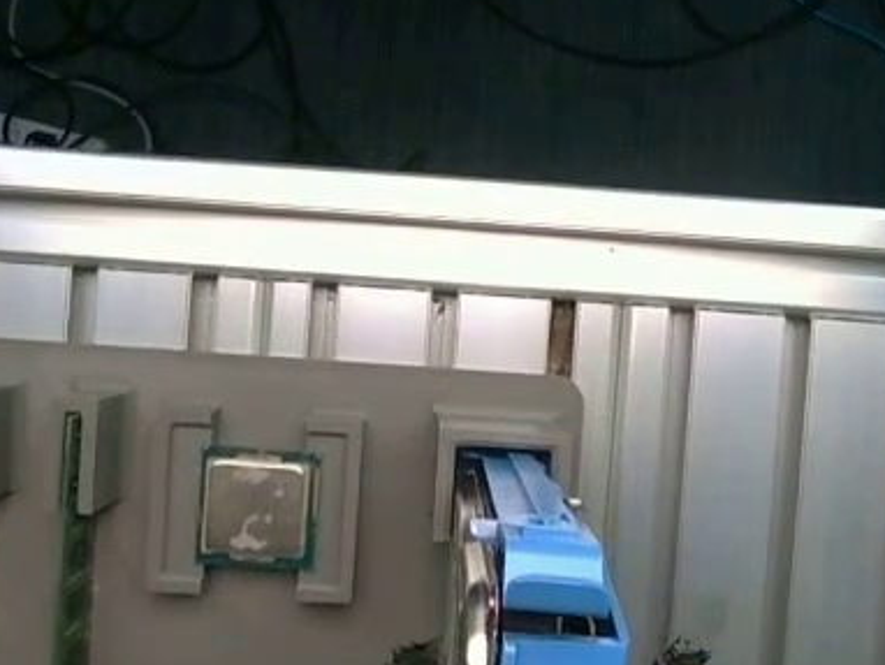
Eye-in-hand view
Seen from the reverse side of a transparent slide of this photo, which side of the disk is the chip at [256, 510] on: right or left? right
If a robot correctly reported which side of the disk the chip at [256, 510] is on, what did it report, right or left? left
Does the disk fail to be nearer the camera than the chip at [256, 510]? no
